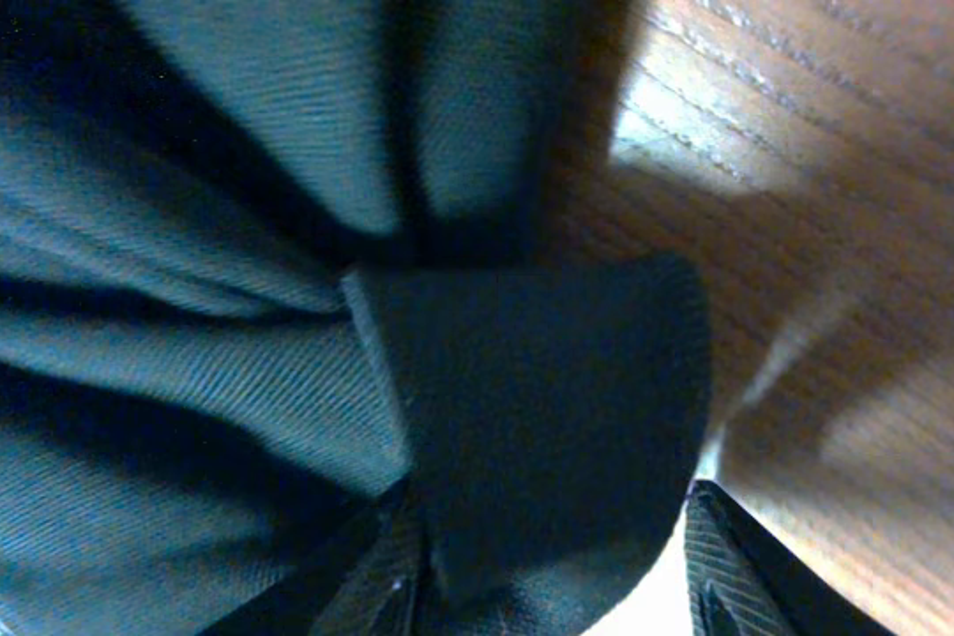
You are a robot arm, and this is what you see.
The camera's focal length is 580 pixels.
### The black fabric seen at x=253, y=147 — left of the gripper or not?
yes

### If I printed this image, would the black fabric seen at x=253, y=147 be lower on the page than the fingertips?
No.

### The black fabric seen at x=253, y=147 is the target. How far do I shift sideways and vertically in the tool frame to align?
You'd move 50 millimetres to the left and 57 millimetres up.

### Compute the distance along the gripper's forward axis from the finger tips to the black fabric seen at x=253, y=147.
Close to 24 millimetres.

